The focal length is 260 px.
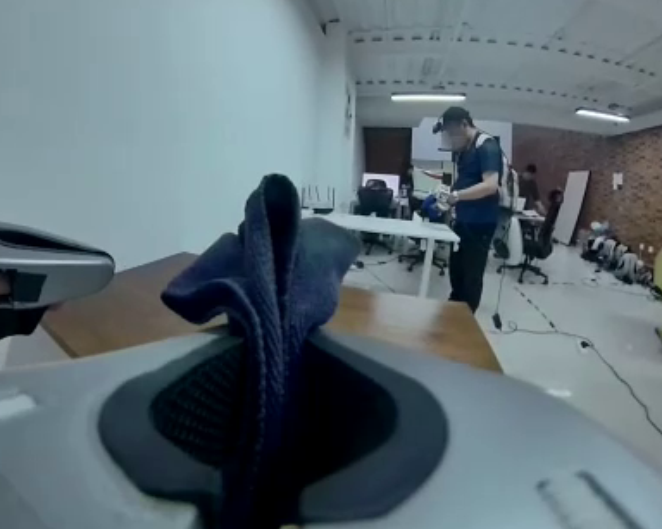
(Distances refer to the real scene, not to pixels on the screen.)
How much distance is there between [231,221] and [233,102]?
25.47 inches

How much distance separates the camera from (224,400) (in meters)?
0.093

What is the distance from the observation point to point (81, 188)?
508 mm

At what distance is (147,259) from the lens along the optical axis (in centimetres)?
80.9

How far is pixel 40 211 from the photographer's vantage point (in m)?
0.408

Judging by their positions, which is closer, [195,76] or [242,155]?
[195,76]

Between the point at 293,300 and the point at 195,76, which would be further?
the point at 195,76

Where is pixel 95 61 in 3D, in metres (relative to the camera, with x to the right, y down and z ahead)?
(-0.668, -0.554, 0.403)

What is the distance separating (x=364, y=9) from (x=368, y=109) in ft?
6.261

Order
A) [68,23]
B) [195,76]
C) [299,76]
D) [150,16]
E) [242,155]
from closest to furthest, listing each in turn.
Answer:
[68,23] → [150,16] → [195,76] → [242,155] → [299,76]

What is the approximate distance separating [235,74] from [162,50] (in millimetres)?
518

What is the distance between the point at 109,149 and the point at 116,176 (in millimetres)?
92

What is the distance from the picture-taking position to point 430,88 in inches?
149.00

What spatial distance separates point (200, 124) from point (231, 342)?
3.815 feet

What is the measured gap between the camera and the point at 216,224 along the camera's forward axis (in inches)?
46.62

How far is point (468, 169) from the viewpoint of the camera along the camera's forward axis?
1793 mm

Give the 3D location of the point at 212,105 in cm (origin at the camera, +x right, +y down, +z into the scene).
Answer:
(-53.4, -71.9, 96.3)

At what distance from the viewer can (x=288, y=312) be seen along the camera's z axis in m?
0.104

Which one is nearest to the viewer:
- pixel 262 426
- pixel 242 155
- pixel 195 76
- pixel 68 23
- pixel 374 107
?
pixel 262 426

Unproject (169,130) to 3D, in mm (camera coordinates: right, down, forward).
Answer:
(-604, -490, 768)

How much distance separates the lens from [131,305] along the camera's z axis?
1.712ft

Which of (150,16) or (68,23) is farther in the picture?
(150,16)

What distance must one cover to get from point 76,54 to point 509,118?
215.63 inches
